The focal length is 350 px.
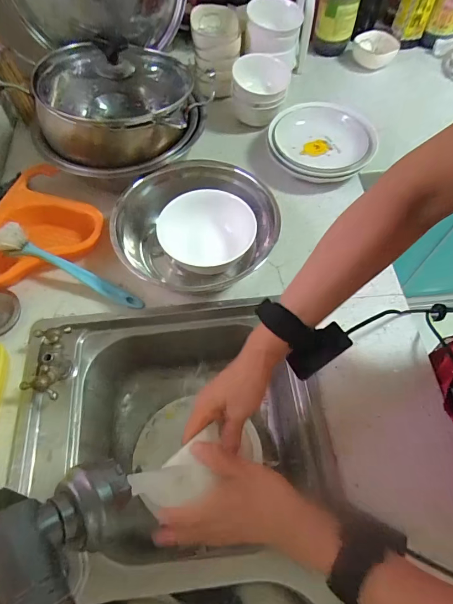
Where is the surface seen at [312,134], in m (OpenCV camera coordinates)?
(0.169, -0.324, 0.715)

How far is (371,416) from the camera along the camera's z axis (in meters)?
0.459

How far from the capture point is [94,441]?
1.601ft

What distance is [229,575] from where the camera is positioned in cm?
38.0

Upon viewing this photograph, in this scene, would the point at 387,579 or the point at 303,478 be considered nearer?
the point at 387,579

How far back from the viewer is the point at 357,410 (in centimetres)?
46.2

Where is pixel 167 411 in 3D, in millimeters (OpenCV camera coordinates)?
(-100, 187, 577)

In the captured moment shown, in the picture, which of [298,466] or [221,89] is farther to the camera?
[221,89]

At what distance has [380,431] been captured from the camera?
0.448 m

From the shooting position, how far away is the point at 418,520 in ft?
1.257

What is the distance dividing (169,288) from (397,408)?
14.27 inches

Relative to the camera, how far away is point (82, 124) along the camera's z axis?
20.74 inches

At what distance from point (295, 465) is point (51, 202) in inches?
21.72

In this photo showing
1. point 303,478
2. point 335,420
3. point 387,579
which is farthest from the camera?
point 335,420

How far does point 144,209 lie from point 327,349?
1.257ft

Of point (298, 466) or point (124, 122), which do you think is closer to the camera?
point (298, 466)

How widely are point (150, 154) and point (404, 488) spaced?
60.6cm

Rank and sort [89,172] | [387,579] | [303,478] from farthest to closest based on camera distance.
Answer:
[89,172] → [303,478] → [387,579]

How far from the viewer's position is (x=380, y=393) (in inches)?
18.68

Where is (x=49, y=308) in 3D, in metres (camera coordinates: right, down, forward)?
(-0.276, 0.013, 0.545)

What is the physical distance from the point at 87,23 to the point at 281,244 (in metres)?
0.535

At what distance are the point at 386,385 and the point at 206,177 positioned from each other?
43.2 centimetres

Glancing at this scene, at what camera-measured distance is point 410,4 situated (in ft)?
2.725
